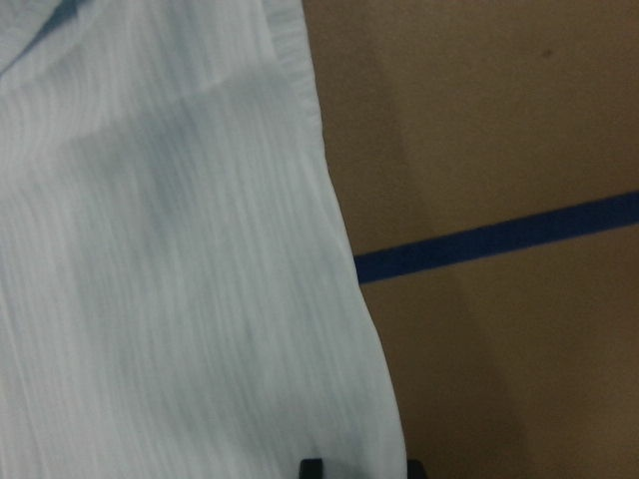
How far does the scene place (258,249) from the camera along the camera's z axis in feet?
0.501

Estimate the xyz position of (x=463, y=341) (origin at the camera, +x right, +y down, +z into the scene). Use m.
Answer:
(0.048, 0.035, 0.154)

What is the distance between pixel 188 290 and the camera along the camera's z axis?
15.7 centimetres

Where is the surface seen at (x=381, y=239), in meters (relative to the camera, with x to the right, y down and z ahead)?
(0.020, 0.000, 0.155)

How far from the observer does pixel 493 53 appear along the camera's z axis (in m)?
0.144

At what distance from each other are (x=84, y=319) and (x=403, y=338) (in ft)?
0.377

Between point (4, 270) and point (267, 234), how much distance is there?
0.343ft

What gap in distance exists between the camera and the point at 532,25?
0.141 m

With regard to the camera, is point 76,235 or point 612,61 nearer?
point 612,61

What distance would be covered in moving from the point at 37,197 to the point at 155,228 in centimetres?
4.9

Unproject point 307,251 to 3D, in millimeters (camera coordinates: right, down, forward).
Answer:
(-5, 5, 152)

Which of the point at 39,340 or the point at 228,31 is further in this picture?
the point at 39,340

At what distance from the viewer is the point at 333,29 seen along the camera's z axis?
5.91 inches

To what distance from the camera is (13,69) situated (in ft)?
0.544

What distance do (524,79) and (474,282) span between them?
6.6 cm

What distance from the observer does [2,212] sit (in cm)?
17.1

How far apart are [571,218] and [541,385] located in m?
0.056

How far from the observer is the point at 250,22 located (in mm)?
140

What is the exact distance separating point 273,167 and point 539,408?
11.8cm

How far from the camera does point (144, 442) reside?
16.4 centimetres
